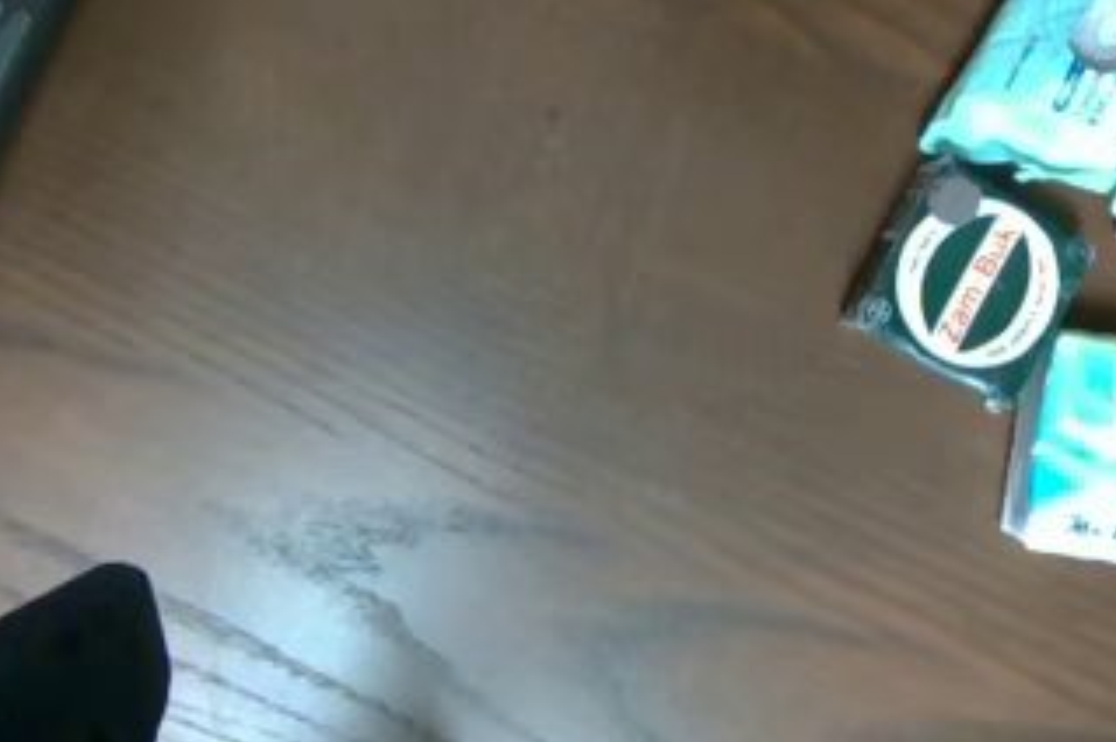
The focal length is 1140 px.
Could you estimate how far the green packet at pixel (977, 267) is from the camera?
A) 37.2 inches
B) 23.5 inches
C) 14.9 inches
C) 14.9 inches
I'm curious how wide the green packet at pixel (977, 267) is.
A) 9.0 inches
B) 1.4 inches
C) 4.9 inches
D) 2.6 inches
D) 2.6 inches
